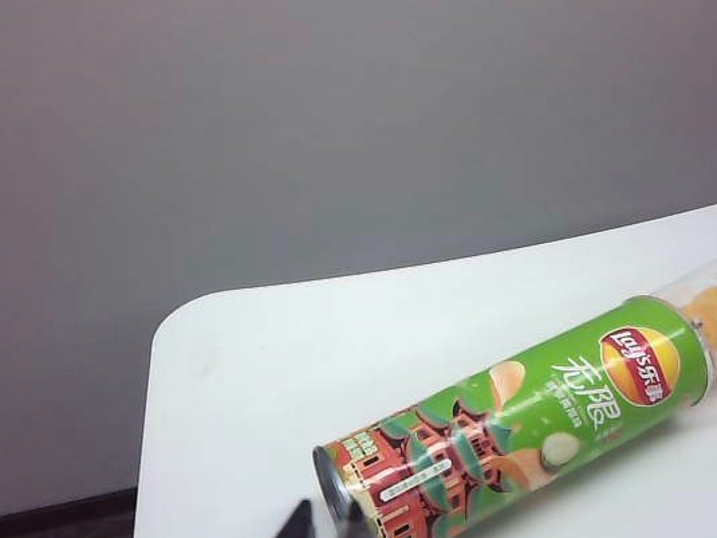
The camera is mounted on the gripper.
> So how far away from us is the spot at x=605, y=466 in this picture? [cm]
Maybe 31.6 cm.
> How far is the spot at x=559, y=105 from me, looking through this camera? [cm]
Its depth is about 77.3 cm.
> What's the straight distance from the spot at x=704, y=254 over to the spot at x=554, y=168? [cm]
It comes to 39.8 cm.
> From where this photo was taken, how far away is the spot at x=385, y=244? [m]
Its depth is about 0.854 m.
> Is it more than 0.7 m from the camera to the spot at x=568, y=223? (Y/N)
Y
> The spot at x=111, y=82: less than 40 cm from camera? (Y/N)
N
